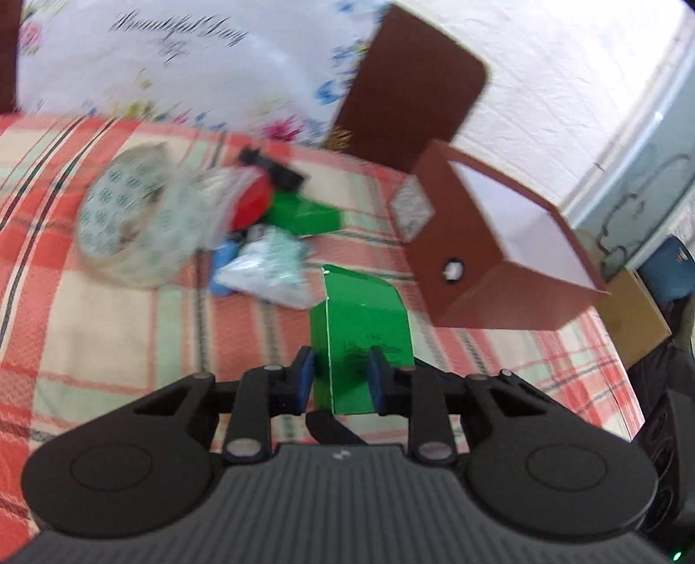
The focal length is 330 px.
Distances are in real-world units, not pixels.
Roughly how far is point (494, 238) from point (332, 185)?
7.64 inches

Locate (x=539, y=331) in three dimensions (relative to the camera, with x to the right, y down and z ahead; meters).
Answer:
(0.264, 0.068, 0.363)

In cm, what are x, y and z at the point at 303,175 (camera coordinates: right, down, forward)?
(-3.3, -9.9, 29.4)

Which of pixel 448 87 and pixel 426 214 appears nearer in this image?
pixel 426 214

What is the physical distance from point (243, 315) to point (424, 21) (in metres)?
0.404

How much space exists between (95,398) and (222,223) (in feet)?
0.452

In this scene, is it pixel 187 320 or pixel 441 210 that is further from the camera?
pixel 441 210

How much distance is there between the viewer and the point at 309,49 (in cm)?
31.1

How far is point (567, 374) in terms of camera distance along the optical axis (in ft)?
1.088

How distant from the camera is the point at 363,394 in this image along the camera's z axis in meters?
0.135

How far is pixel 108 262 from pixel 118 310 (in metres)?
0.031

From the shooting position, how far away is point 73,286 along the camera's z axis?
154 mm

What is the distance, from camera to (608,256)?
94.9 cm

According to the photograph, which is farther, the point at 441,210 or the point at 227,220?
the point at 441,210

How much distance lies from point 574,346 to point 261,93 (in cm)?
55.9

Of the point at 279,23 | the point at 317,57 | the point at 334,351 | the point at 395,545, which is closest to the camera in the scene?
the point at 395,545

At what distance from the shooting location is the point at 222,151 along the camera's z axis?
1.011ft

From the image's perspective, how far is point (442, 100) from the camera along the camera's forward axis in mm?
398

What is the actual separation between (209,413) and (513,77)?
584mm

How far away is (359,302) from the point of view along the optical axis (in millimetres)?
152

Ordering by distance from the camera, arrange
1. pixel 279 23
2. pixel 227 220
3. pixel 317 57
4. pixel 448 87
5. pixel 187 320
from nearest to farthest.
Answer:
pixel 187 320
pixel 227 220
pixel 279 23
pixel 317 57
pixel 448 87

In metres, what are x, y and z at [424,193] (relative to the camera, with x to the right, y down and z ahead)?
(0.085, -0.086, 0.307)

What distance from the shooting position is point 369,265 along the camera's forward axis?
0.292 metres
